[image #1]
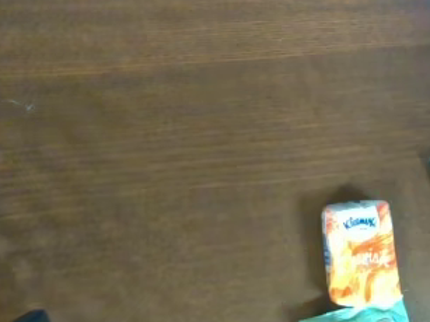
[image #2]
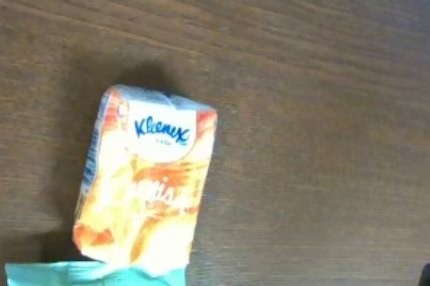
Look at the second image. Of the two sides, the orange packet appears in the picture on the left.
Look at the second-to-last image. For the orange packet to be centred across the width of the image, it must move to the left.
